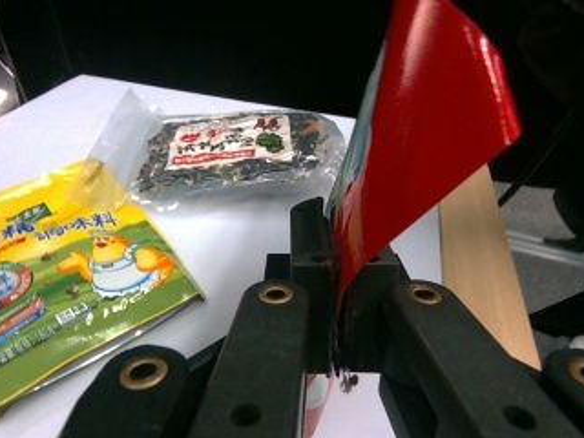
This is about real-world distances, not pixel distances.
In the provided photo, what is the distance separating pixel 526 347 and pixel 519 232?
4.007 ft

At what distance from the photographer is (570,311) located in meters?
0.377

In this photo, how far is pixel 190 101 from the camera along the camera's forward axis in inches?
20.61

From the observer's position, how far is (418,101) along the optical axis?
0.068 metres

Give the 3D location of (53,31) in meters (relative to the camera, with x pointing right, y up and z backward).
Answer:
(-0.724, 0.569, -1.192)

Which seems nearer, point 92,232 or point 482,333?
point 482,333

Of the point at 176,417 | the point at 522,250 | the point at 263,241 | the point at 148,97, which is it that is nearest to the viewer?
the point at 176,417

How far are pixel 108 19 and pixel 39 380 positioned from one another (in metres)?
1.130

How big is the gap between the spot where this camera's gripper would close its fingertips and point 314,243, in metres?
0.023

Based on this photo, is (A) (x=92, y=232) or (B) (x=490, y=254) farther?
(B) (x=490, y=254)

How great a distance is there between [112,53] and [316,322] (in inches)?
50.75

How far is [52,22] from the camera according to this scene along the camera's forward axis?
1174 mm

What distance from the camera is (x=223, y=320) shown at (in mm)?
268

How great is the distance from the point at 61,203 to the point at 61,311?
0.128m

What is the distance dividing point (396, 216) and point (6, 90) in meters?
2.393

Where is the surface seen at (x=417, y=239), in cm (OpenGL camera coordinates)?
(10.9, -1.8, -34.7)

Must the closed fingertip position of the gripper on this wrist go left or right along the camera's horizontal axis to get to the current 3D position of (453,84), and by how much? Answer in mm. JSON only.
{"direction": "right", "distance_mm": 17}

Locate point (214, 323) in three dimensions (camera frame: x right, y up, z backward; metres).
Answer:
(-0.052, -0.070, -0.265)

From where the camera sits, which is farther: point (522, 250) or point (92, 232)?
point (522, 250)

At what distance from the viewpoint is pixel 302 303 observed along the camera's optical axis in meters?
0.071

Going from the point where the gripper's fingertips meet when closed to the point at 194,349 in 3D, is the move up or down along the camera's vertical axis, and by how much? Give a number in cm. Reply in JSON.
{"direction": "down", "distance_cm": 7.5}

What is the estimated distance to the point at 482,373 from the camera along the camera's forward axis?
5.5cm

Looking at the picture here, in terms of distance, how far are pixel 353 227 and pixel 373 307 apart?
17 mm

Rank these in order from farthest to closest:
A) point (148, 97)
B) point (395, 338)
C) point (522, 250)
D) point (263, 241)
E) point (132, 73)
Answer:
point (522, 250), point (132, 73), point (148, 97), point (263, 241), point (395, 338)

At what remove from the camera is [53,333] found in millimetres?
226

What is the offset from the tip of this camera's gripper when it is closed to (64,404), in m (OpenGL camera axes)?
(-0.135, -0.095, -0.104)

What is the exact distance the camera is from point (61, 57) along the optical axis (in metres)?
1.245
